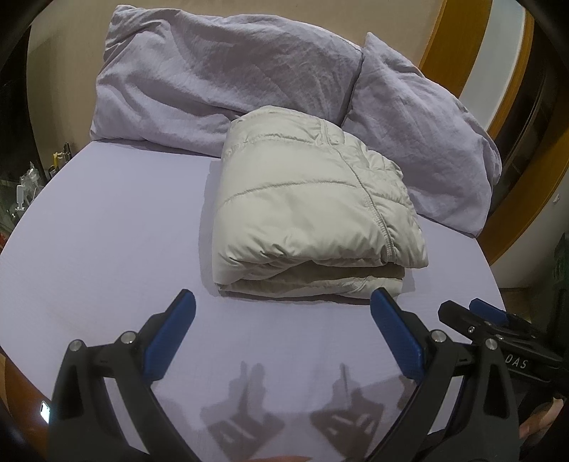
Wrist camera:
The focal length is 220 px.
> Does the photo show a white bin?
nope
> For this image, determine the depth of the pale beige quilted jacket at (305, 202). Give it in millimetres.
approx. 213 millimetres
> Given point (306, 243) and point (240, 136), return the one closer to the camera.
point (306, 243)
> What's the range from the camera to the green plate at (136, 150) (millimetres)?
not in frame
